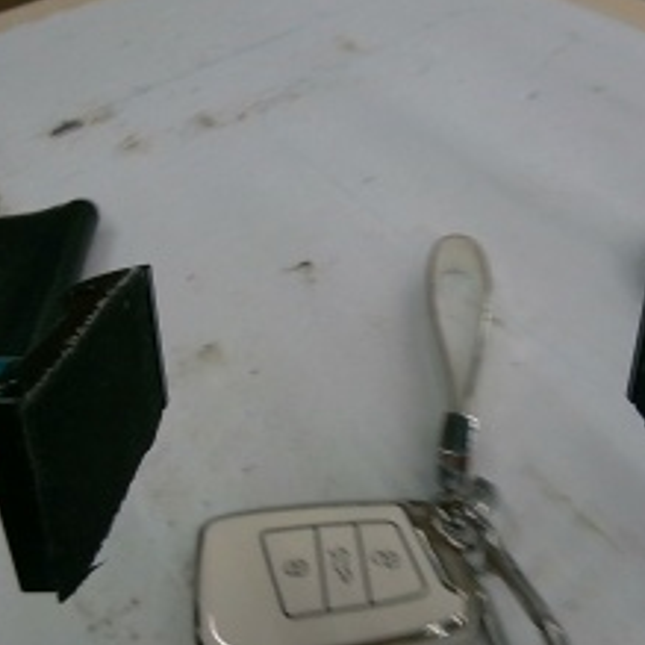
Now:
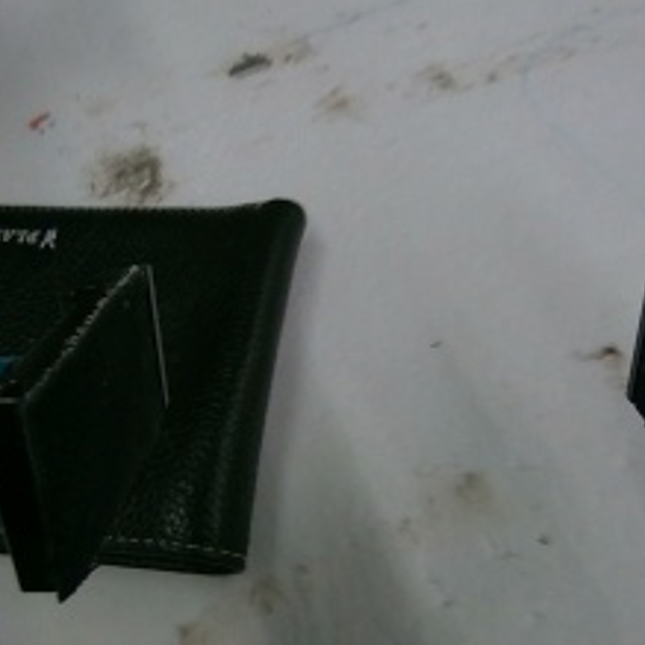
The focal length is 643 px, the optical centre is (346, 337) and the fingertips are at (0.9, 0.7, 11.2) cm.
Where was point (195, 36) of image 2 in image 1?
[25, 113]
